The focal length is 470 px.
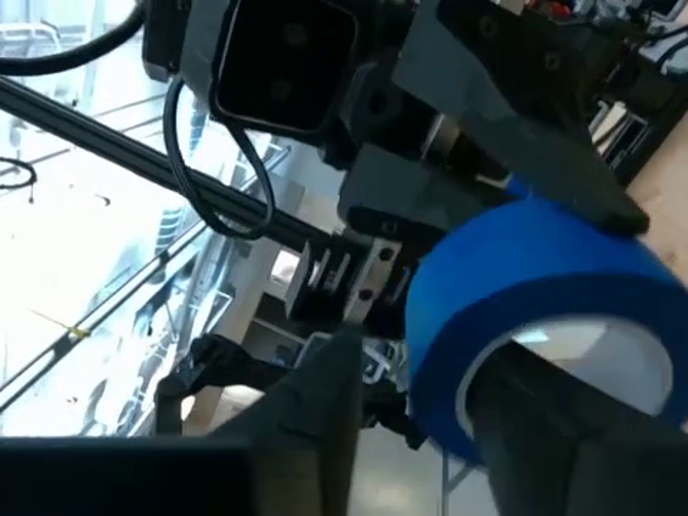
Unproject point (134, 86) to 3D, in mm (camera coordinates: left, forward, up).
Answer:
(1640, 3699, 1340)

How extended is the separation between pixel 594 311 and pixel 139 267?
14.857ft

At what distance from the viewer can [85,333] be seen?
314.3 cm

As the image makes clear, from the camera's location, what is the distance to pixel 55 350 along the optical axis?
9.646 ft

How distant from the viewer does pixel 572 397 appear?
66 millimetres

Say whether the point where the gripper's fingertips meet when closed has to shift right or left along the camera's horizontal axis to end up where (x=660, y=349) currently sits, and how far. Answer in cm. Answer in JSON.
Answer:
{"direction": "right", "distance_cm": 4.5}

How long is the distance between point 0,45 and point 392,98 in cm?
314.0

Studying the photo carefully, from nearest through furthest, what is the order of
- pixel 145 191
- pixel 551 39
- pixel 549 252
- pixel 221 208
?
pixel 549 252, pixel 551 39, pixel 221 208, pixel 145 191

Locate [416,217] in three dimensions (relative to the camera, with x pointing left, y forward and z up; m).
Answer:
(-0.023, 0.148, 0.013)

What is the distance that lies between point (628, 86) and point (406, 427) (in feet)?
1.97

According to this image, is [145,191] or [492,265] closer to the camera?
[492,265]

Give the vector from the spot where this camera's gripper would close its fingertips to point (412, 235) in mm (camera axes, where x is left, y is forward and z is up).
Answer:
(-9, 53, 27)

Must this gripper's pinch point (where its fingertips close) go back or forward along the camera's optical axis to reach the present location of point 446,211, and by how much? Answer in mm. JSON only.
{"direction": "forward", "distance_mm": 33}

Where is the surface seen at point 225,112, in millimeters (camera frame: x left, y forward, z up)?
(41, 163, 50)

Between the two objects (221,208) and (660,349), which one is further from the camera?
(221,208)

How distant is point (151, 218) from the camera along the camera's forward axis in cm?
420.1

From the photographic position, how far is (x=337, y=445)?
68 millimetres

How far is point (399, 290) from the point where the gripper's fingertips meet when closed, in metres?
0.09

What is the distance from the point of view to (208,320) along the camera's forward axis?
5.33m

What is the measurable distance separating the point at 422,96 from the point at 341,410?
0.10 metres

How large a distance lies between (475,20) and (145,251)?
450.3 centimetres

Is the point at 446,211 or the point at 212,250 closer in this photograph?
the point at 446,211

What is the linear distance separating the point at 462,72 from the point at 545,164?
0.04 m

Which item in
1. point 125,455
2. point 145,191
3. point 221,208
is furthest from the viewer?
point 145,191

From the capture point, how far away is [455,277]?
90 millimetres

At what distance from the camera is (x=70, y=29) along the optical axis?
287.4 cm

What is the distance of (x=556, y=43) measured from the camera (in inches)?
5.28
